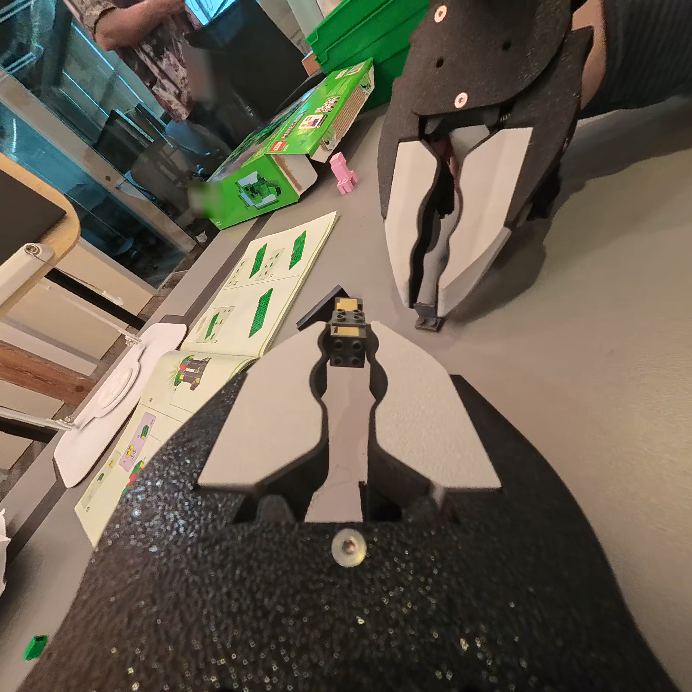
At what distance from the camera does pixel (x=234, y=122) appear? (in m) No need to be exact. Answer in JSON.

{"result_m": 1.14}

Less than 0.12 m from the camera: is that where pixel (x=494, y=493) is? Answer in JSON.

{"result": true}

